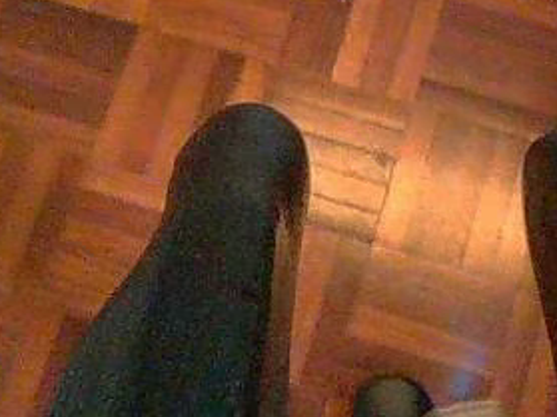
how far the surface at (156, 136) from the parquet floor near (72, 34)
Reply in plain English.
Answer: The surface at (156, 136) and the parquet floor near (72, 34) sit about 11.2 cm from each other.
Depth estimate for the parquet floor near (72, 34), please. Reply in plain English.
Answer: In this image, the depth of the parquet floor near (72, 34) is roughly 67.3 cm.
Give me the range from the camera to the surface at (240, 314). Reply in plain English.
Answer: The distance between the lens and the surface at (240, 314) is 6.6 cm.
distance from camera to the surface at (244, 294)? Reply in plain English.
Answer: The depth of the surface at (244, 294) is 6.7 cm.
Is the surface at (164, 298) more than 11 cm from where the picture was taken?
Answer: No.
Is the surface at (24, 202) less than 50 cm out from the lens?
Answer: No.
